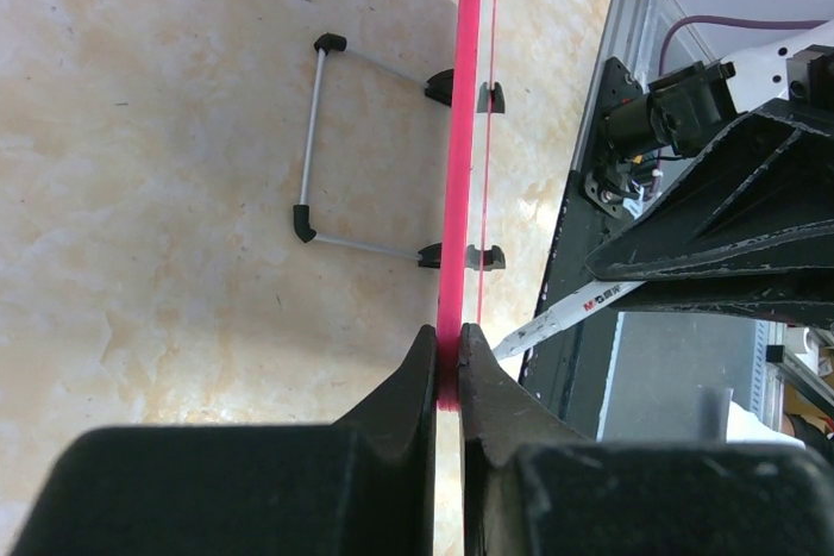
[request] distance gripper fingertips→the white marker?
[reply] 2.4 in
